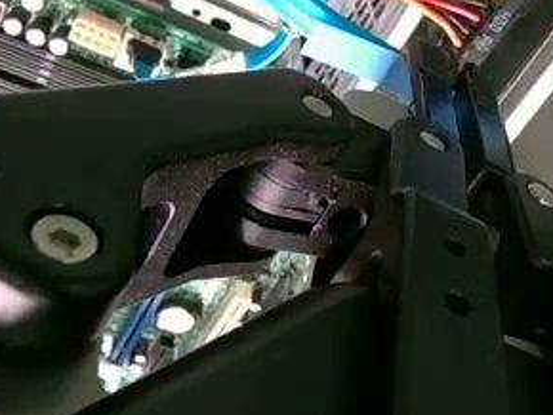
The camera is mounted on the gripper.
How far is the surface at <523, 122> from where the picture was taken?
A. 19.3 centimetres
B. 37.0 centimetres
A. 19.3 centimetres
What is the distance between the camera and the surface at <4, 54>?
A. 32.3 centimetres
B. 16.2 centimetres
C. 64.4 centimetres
A. 32.3 centimetres
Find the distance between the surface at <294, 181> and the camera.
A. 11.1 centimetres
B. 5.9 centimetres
A. 11.1 centimetres
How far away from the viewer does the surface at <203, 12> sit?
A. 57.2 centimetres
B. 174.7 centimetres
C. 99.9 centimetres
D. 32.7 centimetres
D. 32.7 centimetres
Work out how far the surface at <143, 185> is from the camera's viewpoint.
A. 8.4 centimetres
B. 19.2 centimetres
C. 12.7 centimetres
A. 8.4 centimetres
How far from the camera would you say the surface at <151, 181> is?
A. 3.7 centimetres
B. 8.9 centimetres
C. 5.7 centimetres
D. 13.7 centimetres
B. 8.9 centimetres
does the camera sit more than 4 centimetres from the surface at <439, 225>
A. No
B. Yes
B. Yes
